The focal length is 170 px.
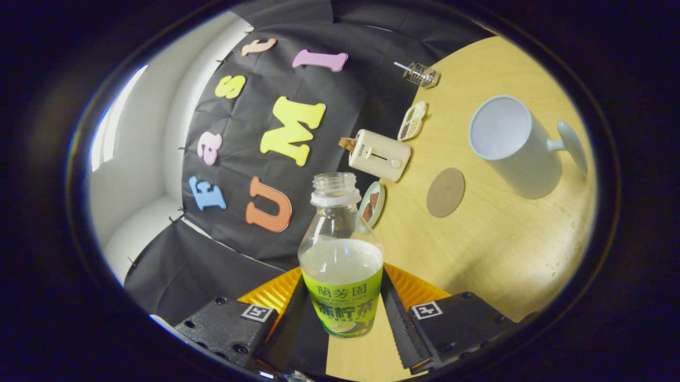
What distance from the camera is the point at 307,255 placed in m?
0.103

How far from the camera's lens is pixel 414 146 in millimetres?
454

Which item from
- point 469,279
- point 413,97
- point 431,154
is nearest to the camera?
point 469,279

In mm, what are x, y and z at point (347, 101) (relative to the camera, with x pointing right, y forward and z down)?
(11, 667, -486)

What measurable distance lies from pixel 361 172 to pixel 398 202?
0.369 meters

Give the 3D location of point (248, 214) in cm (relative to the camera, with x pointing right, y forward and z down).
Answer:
(-56.3, 88.8, 13.6)

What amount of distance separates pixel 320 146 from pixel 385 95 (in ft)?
1.370

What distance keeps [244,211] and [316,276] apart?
986 mm

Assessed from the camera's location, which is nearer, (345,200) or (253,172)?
(345,200)

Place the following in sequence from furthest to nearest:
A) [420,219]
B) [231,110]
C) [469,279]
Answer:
[231,110] → [420,219] → [469,279]

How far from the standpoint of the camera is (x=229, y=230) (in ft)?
2.923

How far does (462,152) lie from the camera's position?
0.833ft

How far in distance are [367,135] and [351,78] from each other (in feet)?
1.628

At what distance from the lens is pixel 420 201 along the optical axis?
0.334m

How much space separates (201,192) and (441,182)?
134.1 cm

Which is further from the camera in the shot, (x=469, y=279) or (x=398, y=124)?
(x=398, y=124)

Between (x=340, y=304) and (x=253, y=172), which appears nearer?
(x=340, y=304)

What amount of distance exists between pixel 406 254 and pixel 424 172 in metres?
0.212

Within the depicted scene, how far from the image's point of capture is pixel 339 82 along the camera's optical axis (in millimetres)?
638

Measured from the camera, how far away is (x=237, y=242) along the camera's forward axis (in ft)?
2.901

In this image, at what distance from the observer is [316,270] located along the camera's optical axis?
3.76 inches

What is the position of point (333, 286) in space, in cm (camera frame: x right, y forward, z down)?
(-0.7, 9.0, 6.5)

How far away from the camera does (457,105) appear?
0.948 feet
